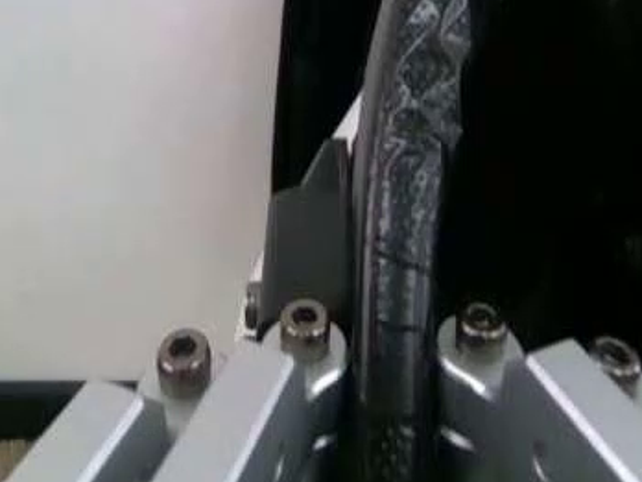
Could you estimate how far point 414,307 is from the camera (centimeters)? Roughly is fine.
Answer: 9 cm
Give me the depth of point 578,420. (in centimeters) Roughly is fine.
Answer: 7 cm
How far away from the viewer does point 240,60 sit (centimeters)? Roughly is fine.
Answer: 42 cm
